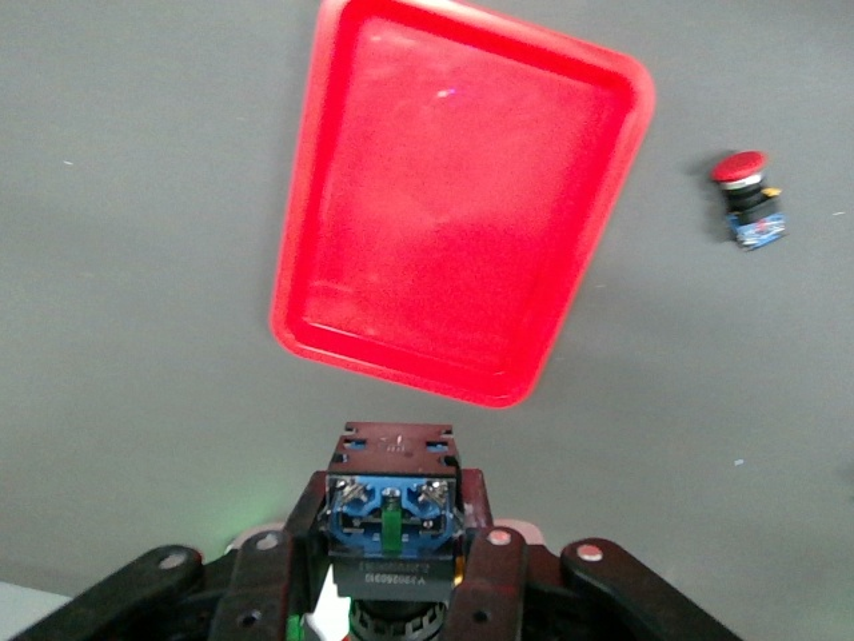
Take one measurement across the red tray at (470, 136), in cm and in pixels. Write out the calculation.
Real size ≈ 26.7 cm
Edges: (296, 157), (598, 239)
Size in the image = √((598 - 296)² + (239 - 157)²) = 313 px
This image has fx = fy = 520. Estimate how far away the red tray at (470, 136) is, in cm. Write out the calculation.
Distance = focal length · real size / size in the image = 520 · 26.7 / 313 = 44.4 cm
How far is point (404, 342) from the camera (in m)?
0.533
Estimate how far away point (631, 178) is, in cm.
45.4
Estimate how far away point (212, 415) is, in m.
0.588
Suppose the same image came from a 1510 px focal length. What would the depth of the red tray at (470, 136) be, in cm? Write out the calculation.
Distance = focal length · real size / size in the image = 1510 · 26.7 / 313 = 128.8 cm
